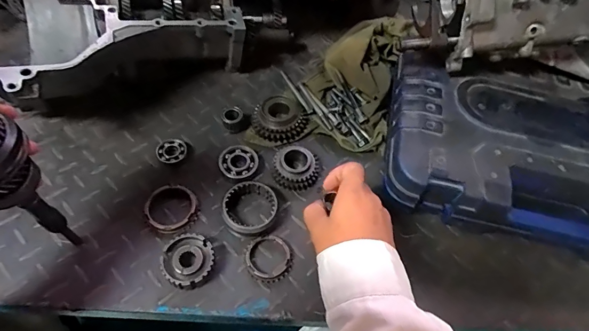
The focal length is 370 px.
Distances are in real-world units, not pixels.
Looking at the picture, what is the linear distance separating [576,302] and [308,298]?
319mm

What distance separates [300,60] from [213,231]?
0.321 meters

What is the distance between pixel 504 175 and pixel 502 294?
0.140 m

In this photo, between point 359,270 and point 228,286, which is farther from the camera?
point 228,286

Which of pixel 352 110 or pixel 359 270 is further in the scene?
pixel 352 110

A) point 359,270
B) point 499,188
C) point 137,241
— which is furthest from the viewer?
point 137,241

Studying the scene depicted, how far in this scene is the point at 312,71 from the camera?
23.63 inches

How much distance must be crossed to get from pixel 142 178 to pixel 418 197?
1.135 ft

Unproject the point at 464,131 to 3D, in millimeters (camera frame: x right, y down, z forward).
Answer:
(203, -40, 446)

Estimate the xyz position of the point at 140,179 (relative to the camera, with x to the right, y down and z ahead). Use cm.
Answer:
(-20.1, 1.8, 48.7)

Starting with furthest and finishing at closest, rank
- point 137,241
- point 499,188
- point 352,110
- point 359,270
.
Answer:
point 352,110
point 137,241
point 499,188
point 359,270

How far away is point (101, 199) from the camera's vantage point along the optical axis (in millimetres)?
466

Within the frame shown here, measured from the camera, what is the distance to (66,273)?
0.416m

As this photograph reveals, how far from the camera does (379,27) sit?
0.604 metres

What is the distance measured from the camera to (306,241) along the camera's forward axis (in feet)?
1.486

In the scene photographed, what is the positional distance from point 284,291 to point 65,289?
0.785 feet

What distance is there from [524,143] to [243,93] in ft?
1.274

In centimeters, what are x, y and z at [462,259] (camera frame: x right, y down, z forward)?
(20.7, 11.6, 46.0)

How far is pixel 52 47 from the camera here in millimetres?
614

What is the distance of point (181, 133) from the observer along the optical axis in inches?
20.62

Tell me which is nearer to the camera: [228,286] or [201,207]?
[228,286]

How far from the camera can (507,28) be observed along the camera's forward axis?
0.436 meters

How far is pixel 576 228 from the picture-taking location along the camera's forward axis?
41.6cm
